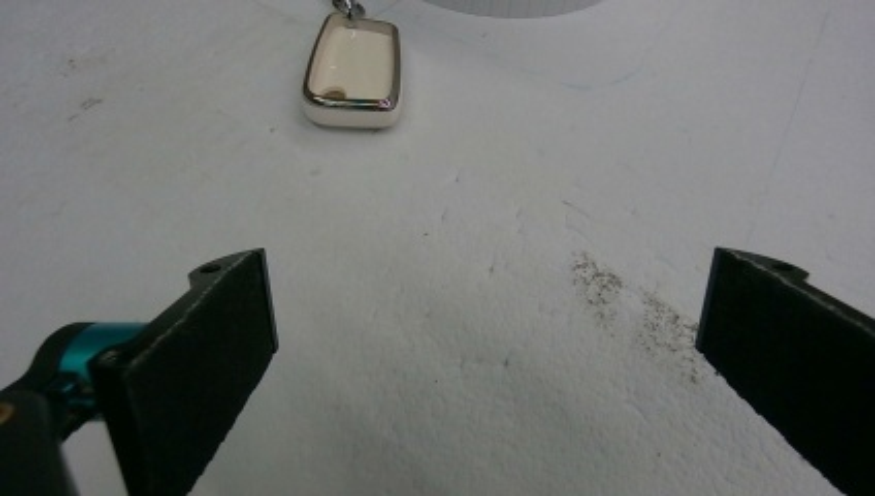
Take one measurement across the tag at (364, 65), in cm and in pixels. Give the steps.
Physical span ≈ 3.9 cm
Edge pixels: (308, 65), (401, 65)
Apparent span = 401 - 308 = 93 px
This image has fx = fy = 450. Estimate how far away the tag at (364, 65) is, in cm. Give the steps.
Depth = focal length · physical span / apparent span = 450 · 3.9 / 93 = 18.9 cm
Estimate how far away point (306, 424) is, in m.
0.127
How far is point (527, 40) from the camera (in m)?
0.228
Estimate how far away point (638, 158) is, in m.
0.187
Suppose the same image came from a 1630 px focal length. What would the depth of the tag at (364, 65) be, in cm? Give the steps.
Depth = focal length · physical span / apparent span = 1630 · 3.9 / 93 = 68.4 cm
